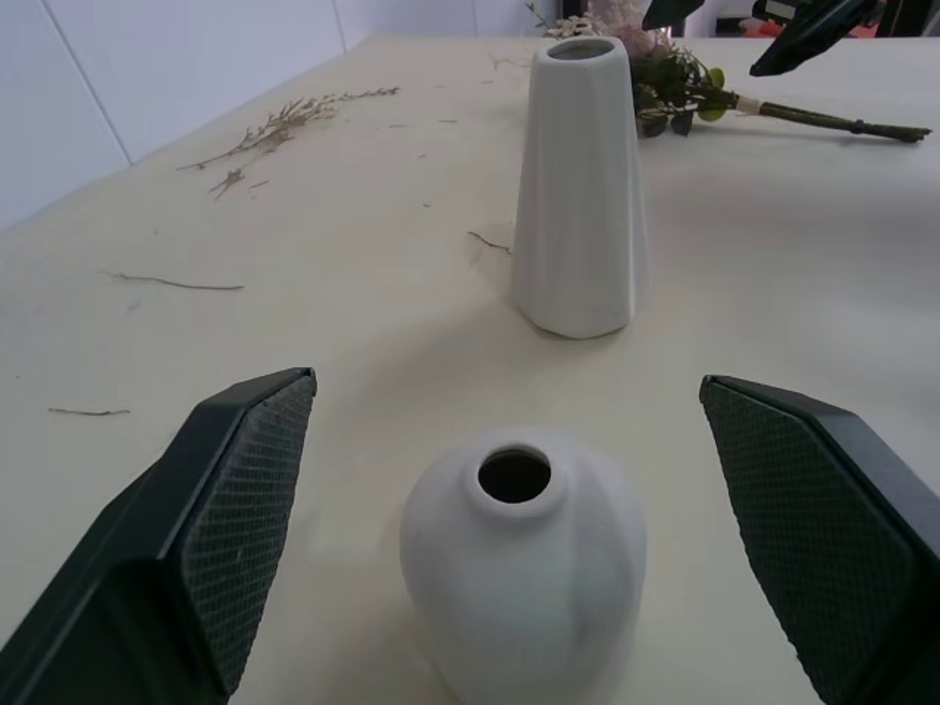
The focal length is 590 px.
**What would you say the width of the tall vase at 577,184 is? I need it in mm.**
58 mm, roughly.

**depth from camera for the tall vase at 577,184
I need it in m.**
Somewhere near 0.265 m.

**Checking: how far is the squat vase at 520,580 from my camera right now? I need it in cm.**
About 12.4 cm from the camera.

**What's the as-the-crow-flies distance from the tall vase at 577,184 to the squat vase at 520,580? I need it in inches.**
That's roughly 7.6 in.

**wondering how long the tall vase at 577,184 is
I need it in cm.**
I'd put the tall vase at 577,184 at 14.0 cm.

